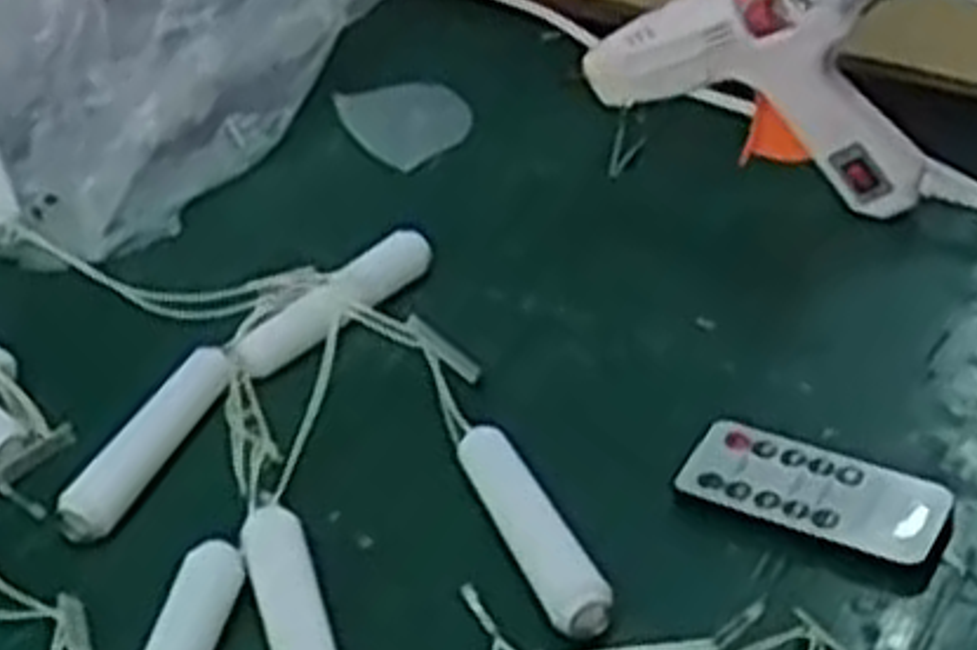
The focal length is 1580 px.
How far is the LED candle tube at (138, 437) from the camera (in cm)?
54.6
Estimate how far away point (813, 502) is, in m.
0.499
